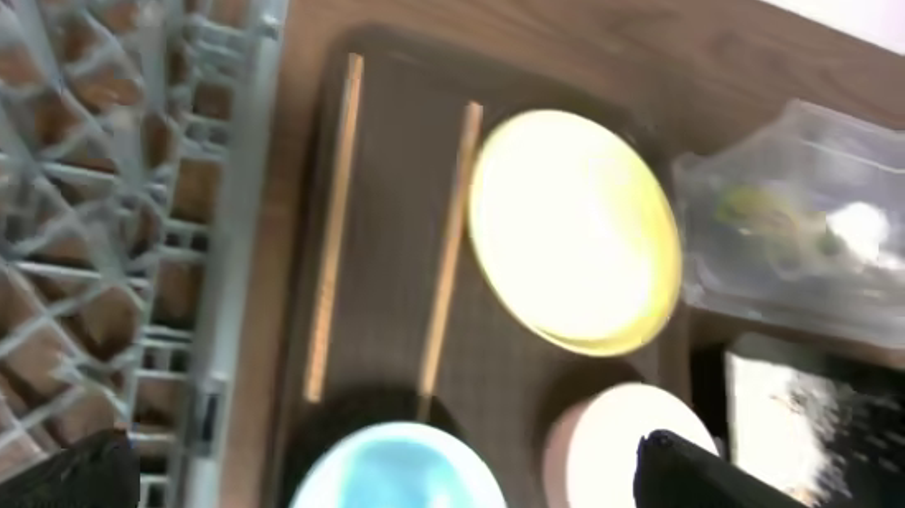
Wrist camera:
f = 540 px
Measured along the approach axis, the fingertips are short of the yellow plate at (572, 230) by 31.2 centimeters.
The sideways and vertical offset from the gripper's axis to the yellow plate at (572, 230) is 14.7 centimeters to the right and 8.0 centimeters down.
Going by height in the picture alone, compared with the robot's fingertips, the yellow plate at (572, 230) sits higher.
